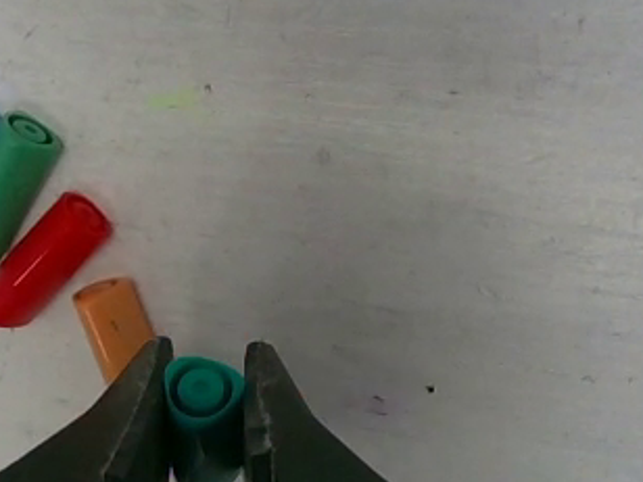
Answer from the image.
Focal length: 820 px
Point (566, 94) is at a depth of 139 mm.
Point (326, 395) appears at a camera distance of 165 mm.
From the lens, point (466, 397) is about 160 mm away.
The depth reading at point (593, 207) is 144 mm.
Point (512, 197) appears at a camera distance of 146 mm.
